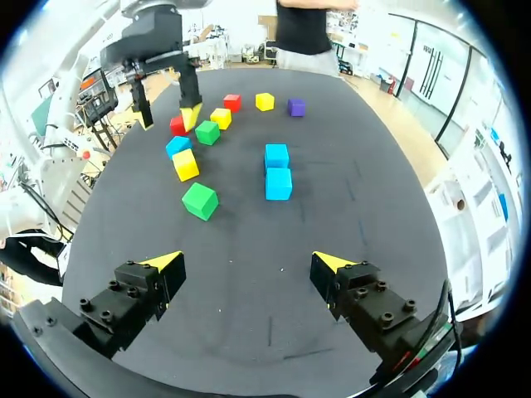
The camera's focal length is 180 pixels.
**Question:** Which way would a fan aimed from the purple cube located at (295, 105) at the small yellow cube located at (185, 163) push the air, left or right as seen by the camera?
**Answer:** left

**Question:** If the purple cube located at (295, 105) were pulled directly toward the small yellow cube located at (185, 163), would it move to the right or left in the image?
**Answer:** left

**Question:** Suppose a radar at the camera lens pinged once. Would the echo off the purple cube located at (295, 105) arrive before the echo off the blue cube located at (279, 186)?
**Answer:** no

